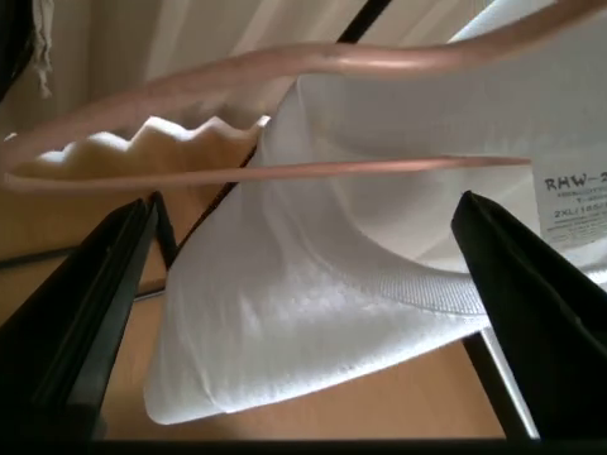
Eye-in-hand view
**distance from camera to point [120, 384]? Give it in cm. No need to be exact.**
Close to 94 centimetres.

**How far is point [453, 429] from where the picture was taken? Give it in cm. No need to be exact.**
Approximately 130 centimetres.

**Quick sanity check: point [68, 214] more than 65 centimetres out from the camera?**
yes

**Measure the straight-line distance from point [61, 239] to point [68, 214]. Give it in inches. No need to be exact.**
Roughly 3 inches in a straight line.

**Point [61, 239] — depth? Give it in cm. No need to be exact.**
That's 99 centimetres.

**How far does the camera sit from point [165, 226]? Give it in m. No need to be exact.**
1.10 metres.

